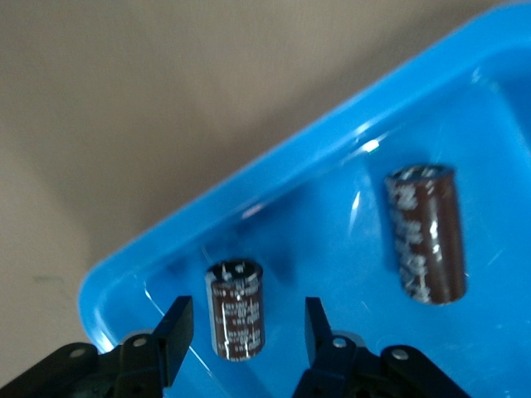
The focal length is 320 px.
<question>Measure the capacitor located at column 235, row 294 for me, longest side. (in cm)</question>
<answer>Somewhere around 5.3 cm.</answer>
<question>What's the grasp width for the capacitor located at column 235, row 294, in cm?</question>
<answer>Around 2.8 cm, I'd say.</answer>
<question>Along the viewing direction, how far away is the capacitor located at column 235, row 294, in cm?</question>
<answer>Around 15.7 cm.</answer>
